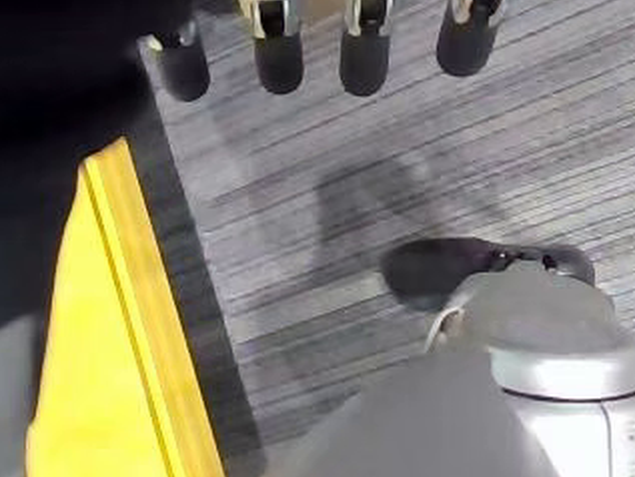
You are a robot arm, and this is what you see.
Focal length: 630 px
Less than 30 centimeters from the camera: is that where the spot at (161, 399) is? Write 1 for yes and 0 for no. 0
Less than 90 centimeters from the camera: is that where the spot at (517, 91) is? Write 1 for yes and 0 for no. 1
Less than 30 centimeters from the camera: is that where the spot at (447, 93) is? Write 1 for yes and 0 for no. 0
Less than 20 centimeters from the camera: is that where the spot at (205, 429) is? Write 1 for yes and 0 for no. 0
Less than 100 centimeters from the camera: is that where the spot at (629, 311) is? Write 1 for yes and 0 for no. 1
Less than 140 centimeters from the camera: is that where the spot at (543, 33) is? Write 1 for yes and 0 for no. 1
